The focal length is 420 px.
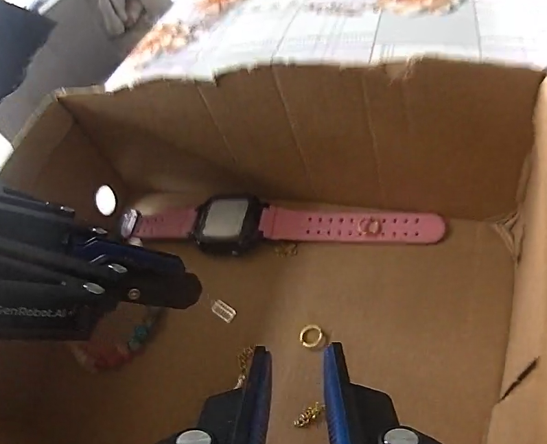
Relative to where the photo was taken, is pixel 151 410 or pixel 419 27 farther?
pixel 419 27

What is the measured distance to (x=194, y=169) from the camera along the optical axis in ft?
0.92

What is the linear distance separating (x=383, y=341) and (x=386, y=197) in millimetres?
84

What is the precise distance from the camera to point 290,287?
245mm

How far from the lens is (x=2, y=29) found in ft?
0.32

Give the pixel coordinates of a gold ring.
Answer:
(310, 335)

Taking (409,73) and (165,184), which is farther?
(165,184)

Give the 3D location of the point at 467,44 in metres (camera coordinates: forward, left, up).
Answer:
(0.332, -0.172, 0.166)

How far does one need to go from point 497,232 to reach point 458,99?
9.6cm

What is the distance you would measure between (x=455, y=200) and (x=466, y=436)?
128 millimetres

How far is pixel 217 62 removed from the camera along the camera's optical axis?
43.0cm

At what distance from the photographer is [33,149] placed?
0.25 meters

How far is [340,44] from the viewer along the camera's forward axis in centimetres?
38.1

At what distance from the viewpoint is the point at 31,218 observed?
176 millimetres

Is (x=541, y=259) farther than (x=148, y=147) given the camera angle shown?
No

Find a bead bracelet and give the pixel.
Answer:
(119,349)

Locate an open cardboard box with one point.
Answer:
(538, 244)

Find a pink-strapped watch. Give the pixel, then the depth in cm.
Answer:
[231,222], 26.7 cm

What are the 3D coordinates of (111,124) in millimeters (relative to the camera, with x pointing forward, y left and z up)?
(266, 110, 67)

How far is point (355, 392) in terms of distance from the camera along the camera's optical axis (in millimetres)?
91

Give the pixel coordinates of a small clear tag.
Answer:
(224,313)

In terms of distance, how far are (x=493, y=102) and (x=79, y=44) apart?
166.4 cm
